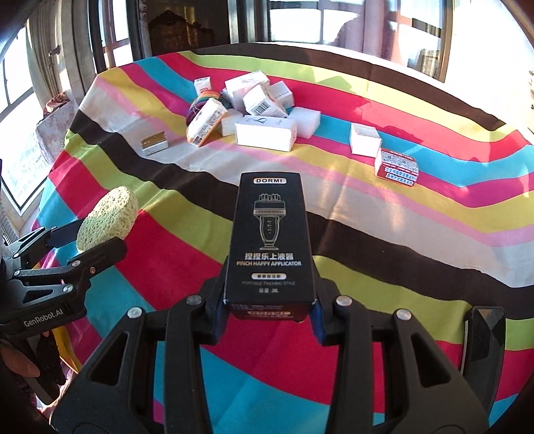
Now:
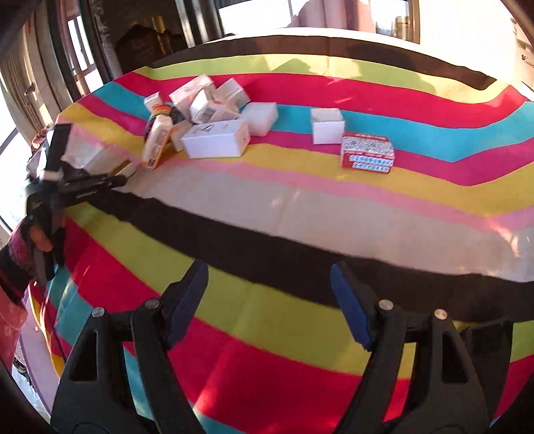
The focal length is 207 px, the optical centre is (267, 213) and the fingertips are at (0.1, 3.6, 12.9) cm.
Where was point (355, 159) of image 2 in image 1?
[389, 171]
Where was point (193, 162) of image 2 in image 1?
[241, 147]
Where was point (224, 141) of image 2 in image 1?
[278, 135]
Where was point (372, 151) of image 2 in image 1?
[403, 166]
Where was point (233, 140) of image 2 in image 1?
[287, 136]
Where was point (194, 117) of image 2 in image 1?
[248, 107]
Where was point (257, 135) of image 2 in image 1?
[302, 136]
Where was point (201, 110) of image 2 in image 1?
[257, 103]
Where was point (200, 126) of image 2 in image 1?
[253, 117]
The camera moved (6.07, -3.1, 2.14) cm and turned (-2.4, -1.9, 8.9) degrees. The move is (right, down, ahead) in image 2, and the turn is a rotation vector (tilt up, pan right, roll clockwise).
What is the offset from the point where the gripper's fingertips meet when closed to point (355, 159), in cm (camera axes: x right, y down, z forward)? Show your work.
In image 1: (389, 171)
Lens distortion: too large to triangulate
Estimated depth ≈ 20.1 cm
Right of the camera ≈ 9.4 cm
Down from the camera ≈ -5.7 cm
From the fingertips = (right, down, depth) - fingertips = (9.4, -5.7, 20.1) - (0.1, 3.6, 12.9) = (9.3, -9.3, 7.2) cm
Between the fingers? no
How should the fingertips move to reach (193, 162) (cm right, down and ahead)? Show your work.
In image 1: (241, 147)
Lens distortion: too large to triangulate
Estimated depth ≈ 27.4 cm
Right of the camera ≈ -10.6 cm
Down from the camera ≈ -7.2 cm
From the fingertips = (right, down, depth) - fingertips = (-10.6, -7.2, 27.4) - (0.1, 3.6, 12.9) = (-10.7, -10.8, 14.5) cm
Between the fingers? no
